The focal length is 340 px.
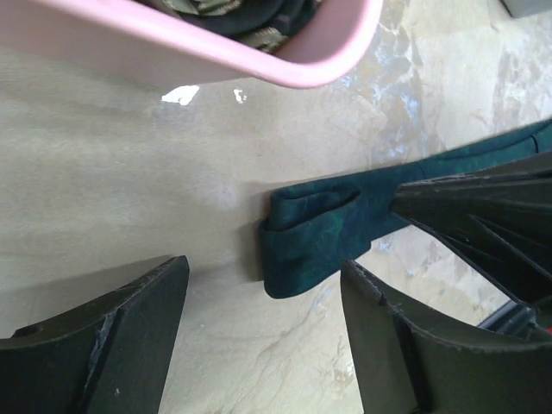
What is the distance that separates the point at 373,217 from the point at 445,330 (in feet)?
0.490

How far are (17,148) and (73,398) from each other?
3.47 inches

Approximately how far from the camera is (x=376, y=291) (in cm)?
10.2

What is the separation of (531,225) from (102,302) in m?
0.161

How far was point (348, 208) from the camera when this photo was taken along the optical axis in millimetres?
190

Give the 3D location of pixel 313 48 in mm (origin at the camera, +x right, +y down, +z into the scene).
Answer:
(8, -42, 88)

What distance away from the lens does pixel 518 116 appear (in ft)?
1.197

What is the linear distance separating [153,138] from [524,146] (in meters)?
0.390

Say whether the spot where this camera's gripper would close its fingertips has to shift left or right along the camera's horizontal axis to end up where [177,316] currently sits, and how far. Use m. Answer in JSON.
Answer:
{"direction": "left", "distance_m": 0.033}

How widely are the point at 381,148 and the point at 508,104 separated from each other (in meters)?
0.212

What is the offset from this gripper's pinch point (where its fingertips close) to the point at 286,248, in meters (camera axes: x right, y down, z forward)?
(0.011, -0.005, 0.015)

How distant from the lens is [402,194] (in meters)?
0.169

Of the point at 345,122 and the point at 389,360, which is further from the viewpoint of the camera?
the point at 345,122

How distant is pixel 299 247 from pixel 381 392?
0.275ft

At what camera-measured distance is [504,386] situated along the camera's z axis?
48mm

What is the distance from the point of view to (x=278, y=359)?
0.201 metres

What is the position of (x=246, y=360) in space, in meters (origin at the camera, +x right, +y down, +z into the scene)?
(-0.020, 0.084, 0.187)

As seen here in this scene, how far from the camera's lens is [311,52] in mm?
86

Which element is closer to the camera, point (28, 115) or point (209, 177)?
point (28, 115)

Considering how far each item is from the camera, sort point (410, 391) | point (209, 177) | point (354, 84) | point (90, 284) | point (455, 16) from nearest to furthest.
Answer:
point (410, 391) < point (90, 284) < point (209, 177) < point (354, 84) < point (455, 16)

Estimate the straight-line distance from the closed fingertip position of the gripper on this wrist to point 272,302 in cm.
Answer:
5.2

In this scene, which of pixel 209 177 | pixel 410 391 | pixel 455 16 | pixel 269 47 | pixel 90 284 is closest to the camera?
pixel 410 391

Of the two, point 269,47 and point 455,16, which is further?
point 455,16

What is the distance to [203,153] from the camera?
152mm

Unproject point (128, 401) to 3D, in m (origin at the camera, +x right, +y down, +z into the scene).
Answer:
(-0.041, 0.051, 0.089)

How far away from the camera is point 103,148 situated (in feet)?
0.418

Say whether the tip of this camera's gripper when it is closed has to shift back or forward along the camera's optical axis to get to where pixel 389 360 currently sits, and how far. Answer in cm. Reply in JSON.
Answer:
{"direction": "back", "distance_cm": 6.3}
